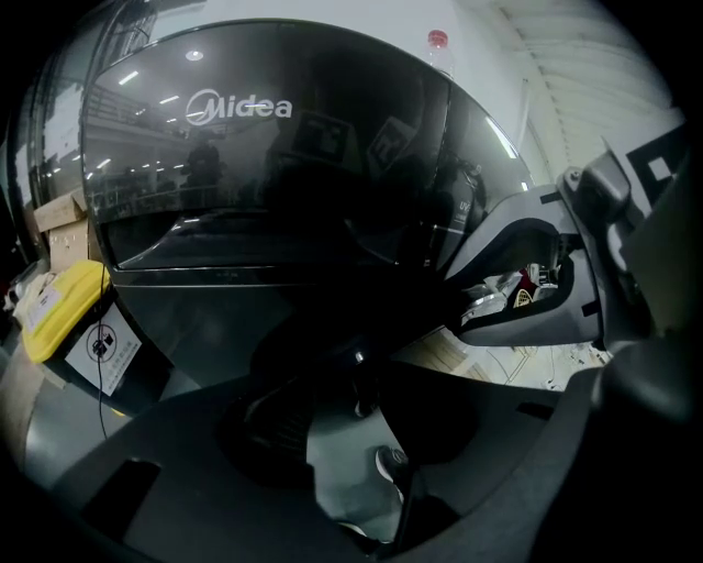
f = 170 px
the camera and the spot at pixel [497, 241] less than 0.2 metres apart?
yep
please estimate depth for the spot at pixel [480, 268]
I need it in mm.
Its depth is about 101 millimetres.
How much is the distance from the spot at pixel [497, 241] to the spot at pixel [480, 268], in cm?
The distance is about 2.3 centimetres.
